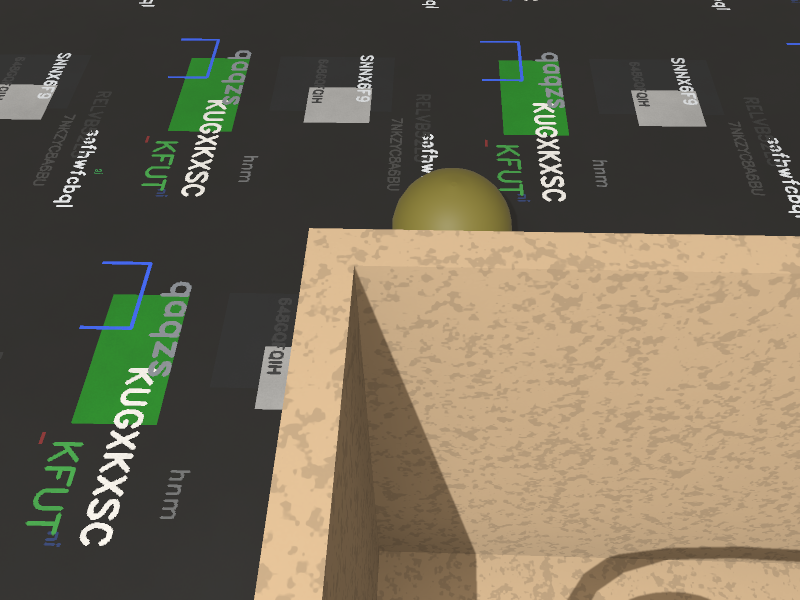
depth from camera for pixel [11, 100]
50.0 centimeters
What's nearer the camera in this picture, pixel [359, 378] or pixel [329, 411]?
pixel [329, 411]
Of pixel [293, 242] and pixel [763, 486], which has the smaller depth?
pixel [763, 486]
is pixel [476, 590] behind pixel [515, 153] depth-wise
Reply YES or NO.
NO
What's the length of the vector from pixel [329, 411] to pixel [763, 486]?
16.9 centimeters
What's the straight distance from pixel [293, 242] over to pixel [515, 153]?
13.9 centimeters
